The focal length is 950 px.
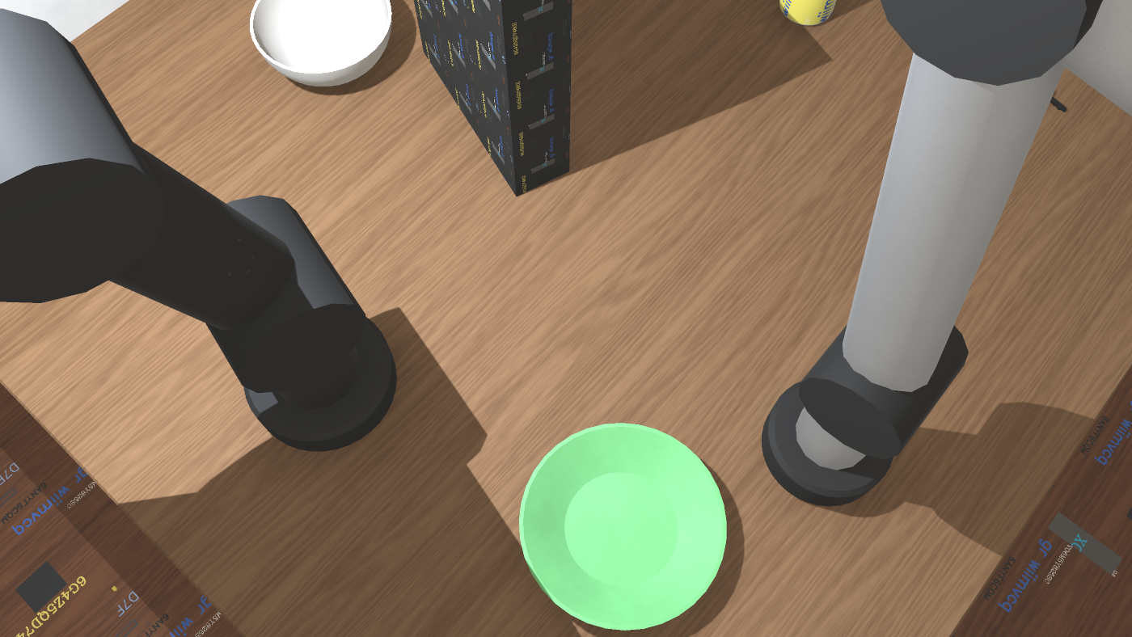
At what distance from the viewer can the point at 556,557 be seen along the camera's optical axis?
70.7 centimetres

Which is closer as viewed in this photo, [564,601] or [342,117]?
[564,601]

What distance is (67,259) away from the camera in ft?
1.38

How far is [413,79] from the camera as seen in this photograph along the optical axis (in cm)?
90.8

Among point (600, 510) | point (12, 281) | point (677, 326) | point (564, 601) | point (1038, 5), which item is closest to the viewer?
point (1038, 5)

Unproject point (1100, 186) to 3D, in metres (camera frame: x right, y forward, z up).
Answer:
(0.485, 0.861, 0.120)

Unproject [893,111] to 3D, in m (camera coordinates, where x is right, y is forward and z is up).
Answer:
(0.310, 0.895, 0.196)

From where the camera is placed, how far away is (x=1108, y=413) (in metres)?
1.53

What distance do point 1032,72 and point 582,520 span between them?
1.605 ft

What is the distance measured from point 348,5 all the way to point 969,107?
70.0 centimetres

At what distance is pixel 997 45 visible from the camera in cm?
32.6

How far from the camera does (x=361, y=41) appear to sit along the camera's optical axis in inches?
36.26

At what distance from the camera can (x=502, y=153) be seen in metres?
0.82

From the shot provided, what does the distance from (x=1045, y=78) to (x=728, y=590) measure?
0.46 meters

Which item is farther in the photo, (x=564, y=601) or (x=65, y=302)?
(x=65, y=302)

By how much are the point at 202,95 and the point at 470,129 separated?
0.26m

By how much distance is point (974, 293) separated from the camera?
0.81 meters
